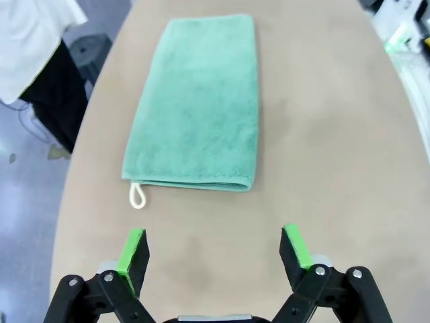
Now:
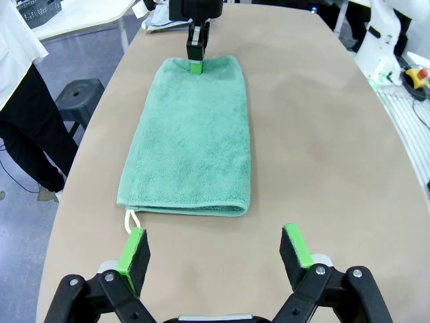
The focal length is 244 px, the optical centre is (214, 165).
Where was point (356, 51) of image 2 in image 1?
[375, 12]
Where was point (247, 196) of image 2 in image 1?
[252, 173]
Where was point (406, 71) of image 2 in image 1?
[425, 39]
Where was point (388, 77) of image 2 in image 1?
[406, 43]
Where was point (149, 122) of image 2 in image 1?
[153, 89]
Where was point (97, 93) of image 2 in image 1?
[104, 49]
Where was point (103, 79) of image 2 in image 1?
[111, 33]
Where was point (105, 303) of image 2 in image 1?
on the gripper
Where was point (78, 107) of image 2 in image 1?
[85, 64]
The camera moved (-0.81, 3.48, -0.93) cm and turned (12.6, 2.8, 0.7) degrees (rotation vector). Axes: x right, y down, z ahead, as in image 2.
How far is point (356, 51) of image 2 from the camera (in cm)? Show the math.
Match in image 1: (375, 12)
Lens distortion: too large to triangulate
Depth ~ 81.6 cm
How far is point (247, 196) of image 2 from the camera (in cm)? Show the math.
Match in image 1: (252, 173)
Lens distortion: small
With the camera's turn undone = (252, 173) rotated by (-12.6, -2.8, -0.7) degrees = (241, 227)
Shift in y = 227 - 196 = 31 px
Pixels from centre = 227 - 165 = 62 px
Depth = (focal length * move down - pixels from centre * move ahead) / shift = (244 * 3.48 - 62 * (-0.93)) / 31 = (849.12 - (-57.66)) / 31 = 906.78 / 31 = 29.3 cm
